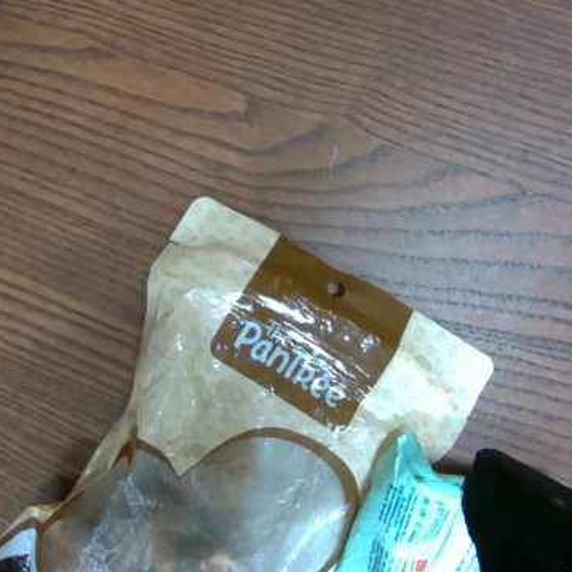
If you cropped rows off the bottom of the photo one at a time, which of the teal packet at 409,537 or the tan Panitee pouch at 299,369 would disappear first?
the teal packet

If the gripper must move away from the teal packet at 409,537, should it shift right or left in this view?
left

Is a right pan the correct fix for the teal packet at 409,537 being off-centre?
yes

